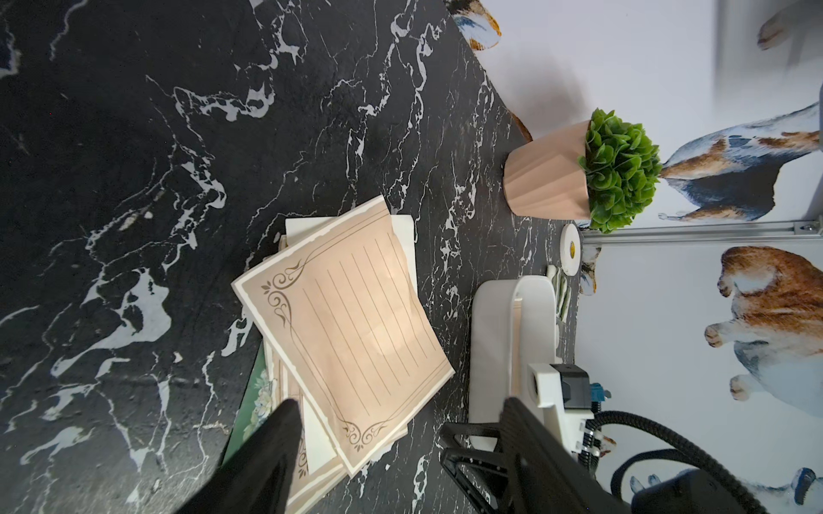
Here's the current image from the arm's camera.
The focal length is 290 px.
(1) is the tan ruled stationery paper @ (330,298) thinner than 0.09m across
A. Yes
B. No
Solution: B
(2) distance from camera to the tan ruled stationery paper @ (330,298)?
A. 0.22m
B. 0.39m
Solution: A
